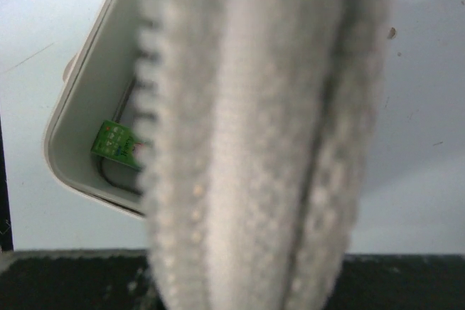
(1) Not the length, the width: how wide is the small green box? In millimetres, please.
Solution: 44
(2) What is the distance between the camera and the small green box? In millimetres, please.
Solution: 303
